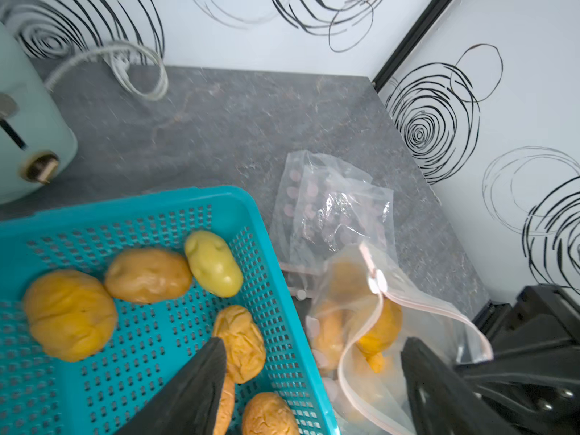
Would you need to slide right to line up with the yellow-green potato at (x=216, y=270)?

no

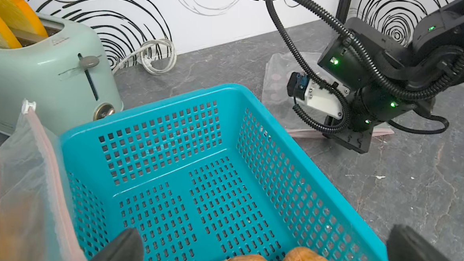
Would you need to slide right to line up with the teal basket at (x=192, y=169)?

no

